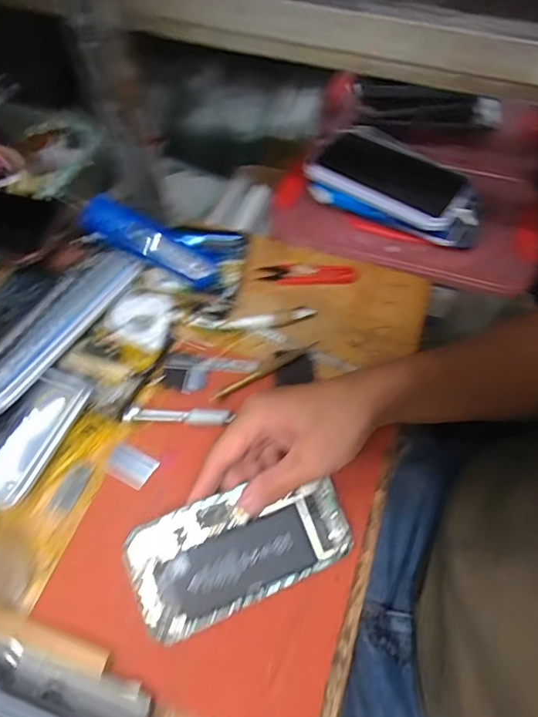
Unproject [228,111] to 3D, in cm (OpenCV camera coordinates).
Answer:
(-6.8, -42.0, 77.0)

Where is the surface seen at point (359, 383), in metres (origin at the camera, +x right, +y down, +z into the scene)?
(0.065, 0.017, 0.333)

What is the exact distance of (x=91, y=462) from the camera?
38.1 centimetres

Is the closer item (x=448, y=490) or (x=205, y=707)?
(x=205, y=707)

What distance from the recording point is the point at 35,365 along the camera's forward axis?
37.9 centimetres

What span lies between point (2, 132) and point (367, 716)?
0.71 meters

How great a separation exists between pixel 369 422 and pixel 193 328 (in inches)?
7.47

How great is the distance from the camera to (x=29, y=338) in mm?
385

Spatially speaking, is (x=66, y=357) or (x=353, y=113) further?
(x=353, y=113)

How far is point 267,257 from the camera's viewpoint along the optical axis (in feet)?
1.59

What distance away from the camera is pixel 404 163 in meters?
0.53

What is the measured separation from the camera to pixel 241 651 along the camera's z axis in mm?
315

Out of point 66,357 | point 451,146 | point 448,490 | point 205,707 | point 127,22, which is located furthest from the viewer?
point 451,146

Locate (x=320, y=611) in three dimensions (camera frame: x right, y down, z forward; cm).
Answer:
(3.6, 17.7, 33.0)

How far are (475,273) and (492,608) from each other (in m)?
0.34

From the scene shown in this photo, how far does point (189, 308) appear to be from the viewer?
441 millimetres

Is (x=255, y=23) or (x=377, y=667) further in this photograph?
(x=377, y=667)

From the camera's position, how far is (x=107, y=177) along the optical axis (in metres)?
0.48

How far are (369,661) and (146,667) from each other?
0.801 ft

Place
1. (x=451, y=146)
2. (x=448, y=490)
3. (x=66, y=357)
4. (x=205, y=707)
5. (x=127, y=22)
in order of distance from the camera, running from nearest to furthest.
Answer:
(x=205, y=707), (x=127, y=22), (x=66, y=357), (x=448, y=490), (x=451, y=146)

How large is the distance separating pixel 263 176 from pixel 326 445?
475 mm

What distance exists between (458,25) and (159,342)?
32.7cm

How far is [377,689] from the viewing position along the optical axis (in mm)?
435
